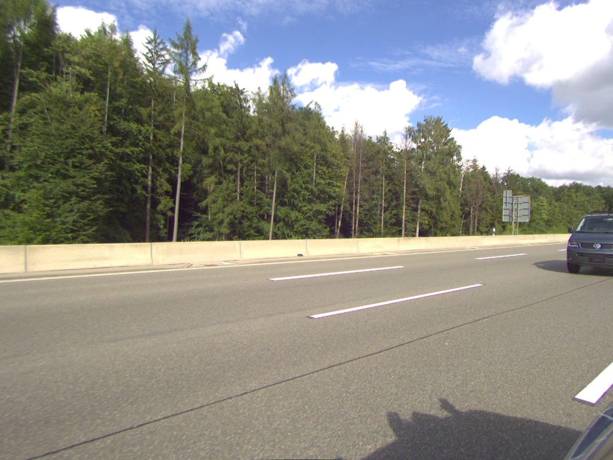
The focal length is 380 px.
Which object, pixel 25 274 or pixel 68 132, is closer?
pixel 25 274

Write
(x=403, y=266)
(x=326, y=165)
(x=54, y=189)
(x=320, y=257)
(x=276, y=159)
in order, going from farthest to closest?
(x=326, y=165) → (x=276, y=159) → (x=54, y=189) → (x=320, y=257) → (x=403, y=266)

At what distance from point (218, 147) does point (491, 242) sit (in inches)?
1178

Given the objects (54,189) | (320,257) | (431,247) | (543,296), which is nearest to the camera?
(543,296)

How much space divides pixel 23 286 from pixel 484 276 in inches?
476

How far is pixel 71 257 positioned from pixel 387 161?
60.3 metres

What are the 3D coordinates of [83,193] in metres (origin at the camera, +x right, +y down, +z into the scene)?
(-18.53, -2.90, 31.62)

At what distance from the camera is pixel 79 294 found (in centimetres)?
779

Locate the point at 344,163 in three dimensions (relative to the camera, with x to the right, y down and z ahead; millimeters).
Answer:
(5742, -9725, 57465)

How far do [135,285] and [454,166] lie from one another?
73451 millimetres

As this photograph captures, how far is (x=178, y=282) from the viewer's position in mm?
9483

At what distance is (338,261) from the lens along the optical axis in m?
15.5

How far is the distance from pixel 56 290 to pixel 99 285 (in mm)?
910

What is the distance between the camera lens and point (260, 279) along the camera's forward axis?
10330mm

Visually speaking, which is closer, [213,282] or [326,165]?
[213,282]

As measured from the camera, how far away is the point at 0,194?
30.9 m

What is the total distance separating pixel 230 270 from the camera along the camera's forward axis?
1233 centimetres

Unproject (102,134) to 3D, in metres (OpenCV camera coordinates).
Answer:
(-17.37, -7.81, 32.34)

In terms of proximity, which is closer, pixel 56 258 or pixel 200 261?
pixel 56 258

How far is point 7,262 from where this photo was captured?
10.6 meters

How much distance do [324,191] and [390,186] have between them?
45.3 feet

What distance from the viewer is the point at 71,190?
31510mm

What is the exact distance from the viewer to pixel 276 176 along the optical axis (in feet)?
153
